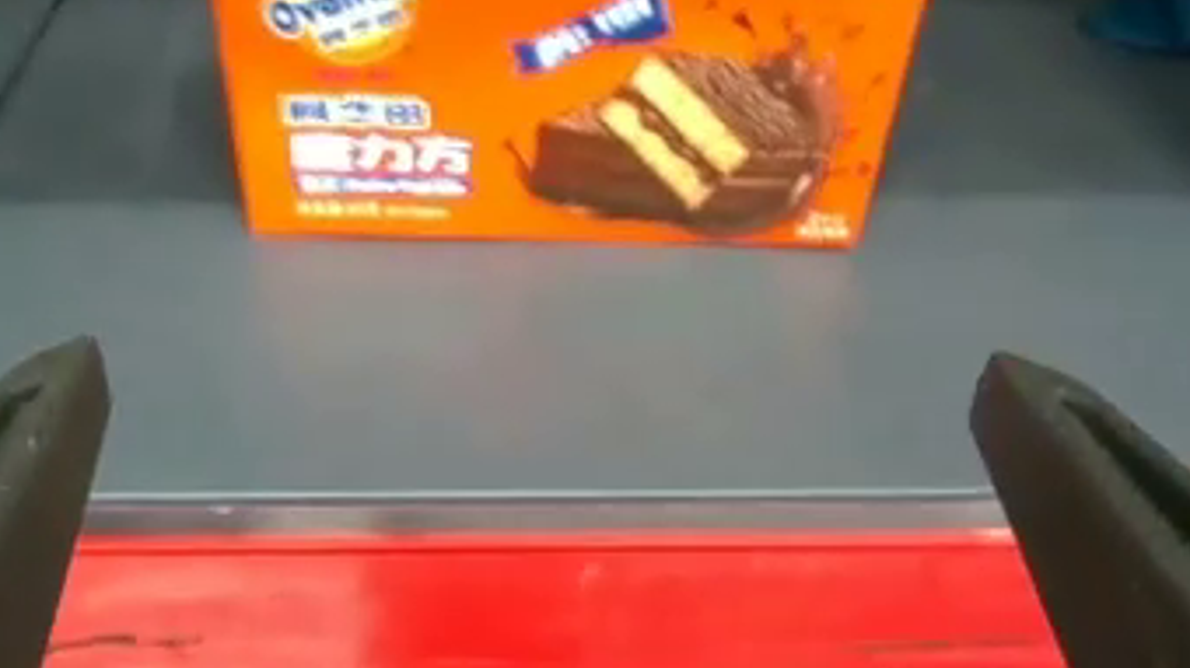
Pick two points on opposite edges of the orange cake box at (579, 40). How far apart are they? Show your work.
True size ≈ 17.7 cm
Endpoints: (222, 40), (911, 40)
Size in pixels = 911 − 222 = 689 px
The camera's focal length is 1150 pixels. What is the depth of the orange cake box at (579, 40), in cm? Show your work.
Depth = focal length × true size / size in pixels = 1150 × 17.7 / 689 = 29.5 cm
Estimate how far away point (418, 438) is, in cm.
27.4
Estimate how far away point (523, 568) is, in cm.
25.9
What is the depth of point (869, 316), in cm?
31.2
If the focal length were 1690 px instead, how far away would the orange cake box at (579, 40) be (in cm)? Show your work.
Depth = focal length × true size / size in pixels = 1690 × 17.7 / 689 = 43.4 cm
